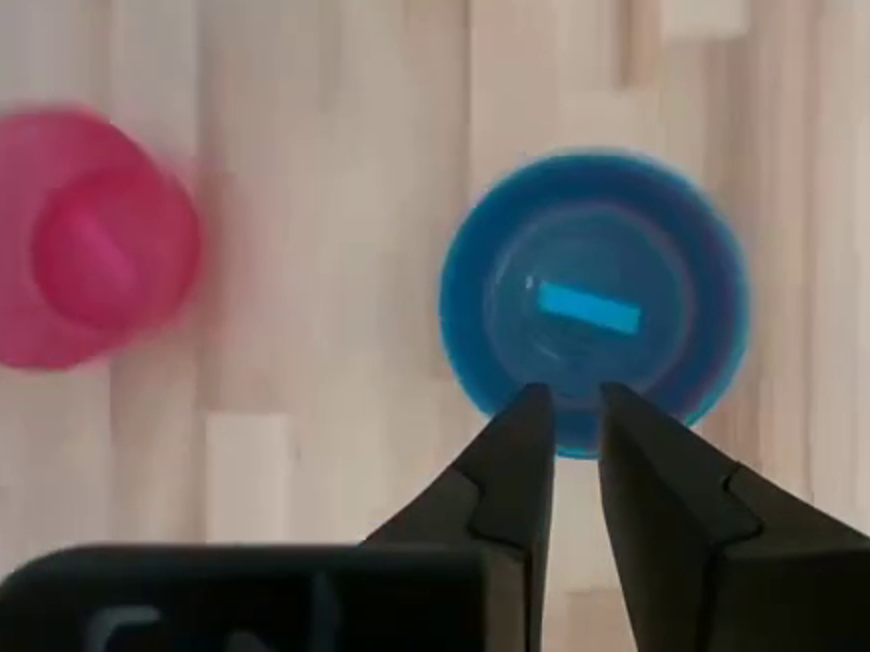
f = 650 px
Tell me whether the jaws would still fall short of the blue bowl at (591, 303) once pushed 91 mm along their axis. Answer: yes
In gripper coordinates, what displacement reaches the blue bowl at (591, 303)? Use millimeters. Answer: right by 20 mm; down by 51 mm; forward by 179 mm
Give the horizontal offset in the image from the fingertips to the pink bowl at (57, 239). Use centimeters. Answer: left by 24.6 cm
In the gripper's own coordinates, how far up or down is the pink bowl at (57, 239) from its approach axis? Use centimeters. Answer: down by 3.1 cm
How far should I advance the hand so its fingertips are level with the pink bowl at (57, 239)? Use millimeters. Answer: 218 mm
